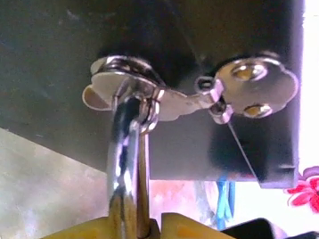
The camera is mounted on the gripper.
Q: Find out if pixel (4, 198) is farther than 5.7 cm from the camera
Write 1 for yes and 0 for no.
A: 1
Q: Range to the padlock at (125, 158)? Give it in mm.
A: about 62 mm
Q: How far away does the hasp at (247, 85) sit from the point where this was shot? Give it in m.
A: about 0.066 m
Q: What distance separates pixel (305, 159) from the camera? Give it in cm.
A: about 67.2 cm
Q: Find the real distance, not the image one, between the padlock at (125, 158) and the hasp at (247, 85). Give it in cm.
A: about 2.6 cm
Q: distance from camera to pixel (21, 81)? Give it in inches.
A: about 2.8 in
